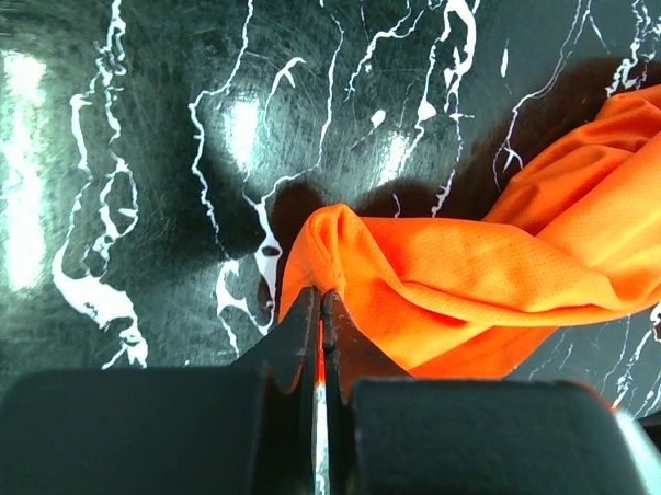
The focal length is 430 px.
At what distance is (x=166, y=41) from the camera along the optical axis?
0.416 ft

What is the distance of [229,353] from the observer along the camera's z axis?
0.179 meters

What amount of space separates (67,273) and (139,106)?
0.201ft

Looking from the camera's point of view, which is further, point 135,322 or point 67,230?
point 135,322

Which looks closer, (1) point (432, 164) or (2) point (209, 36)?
(2) point (209, 36)

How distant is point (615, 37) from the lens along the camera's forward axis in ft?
0.616

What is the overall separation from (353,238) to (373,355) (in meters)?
0.073

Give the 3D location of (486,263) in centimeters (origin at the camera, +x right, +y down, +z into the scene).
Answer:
(5.6, 0.6, 15.5)

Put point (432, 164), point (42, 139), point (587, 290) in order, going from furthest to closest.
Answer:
point (432, 164), point (587, 290), point (42, 139)

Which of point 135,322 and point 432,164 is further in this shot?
point 432,164

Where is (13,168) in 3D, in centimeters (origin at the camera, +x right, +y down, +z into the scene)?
(-9.4, -2.4, 12.5)

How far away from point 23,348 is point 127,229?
5.7cm

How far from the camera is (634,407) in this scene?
34.0cm

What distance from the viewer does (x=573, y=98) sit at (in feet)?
0.632

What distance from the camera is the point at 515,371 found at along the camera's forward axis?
260mm

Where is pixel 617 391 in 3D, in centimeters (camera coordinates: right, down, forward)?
(21.6, 10.8, 31.9)

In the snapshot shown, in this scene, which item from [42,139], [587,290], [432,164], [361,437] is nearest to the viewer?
[361,437]

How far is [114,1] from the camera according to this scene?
0.389 feet

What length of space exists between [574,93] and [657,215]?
0.216ft

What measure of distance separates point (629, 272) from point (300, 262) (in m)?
0.132

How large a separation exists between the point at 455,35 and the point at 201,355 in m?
0.160

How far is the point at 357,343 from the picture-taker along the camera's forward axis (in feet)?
0.310

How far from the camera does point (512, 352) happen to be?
208 mm
